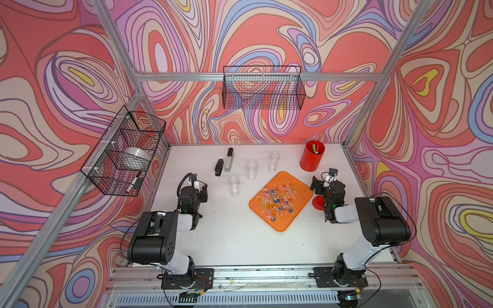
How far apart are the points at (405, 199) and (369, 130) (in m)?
0.416
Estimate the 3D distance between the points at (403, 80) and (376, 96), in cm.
16.5
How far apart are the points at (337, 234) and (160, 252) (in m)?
0.758
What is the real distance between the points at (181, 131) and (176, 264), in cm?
81.8
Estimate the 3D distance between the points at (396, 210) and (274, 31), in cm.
79.9
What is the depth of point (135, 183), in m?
0.730
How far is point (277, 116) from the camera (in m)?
1.119
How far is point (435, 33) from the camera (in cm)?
67.0
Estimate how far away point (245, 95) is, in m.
1.027
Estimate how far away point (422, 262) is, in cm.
72.7
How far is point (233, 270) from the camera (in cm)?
78.1
